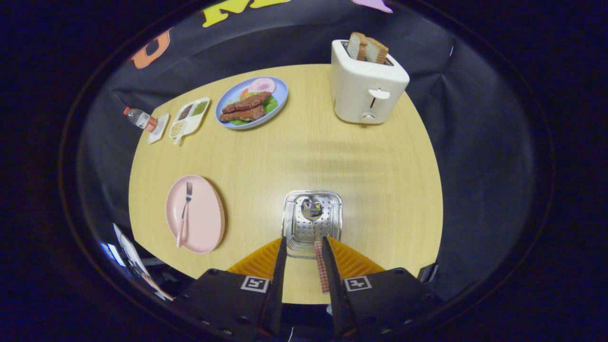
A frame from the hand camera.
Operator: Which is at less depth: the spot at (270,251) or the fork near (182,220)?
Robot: The spot at (270,251)
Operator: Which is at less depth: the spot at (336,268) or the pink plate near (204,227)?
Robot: The spot at (336,268)
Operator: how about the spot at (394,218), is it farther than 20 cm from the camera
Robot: Yes
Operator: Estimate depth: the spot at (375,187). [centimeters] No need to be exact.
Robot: 29 cm
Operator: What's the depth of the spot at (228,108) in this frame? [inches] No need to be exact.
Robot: 13 in
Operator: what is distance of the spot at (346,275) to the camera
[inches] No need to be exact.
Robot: 3 in
